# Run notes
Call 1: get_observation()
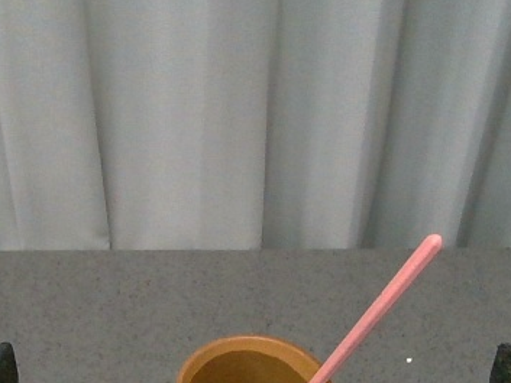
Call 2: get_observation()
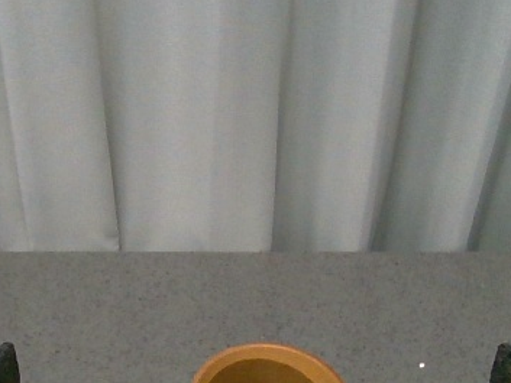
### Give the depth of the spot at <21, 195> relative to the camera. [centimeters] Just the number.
58.9

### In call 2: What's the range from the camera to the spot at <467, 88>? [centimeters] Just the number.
60.8

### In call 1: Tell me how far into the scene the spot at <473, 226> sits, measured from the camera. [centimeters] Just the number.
73.2

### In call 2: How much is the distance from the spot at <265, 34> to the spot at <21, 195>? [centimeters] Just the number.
30.0

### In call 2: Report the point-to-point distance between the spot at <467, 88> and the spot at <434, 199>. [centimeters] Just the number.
13.0

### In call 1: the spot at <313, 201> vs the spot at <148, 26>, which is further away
spot at <313, 201>

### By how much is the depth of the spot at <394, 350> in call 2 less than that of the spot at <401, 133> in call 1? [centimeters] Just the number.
14.9

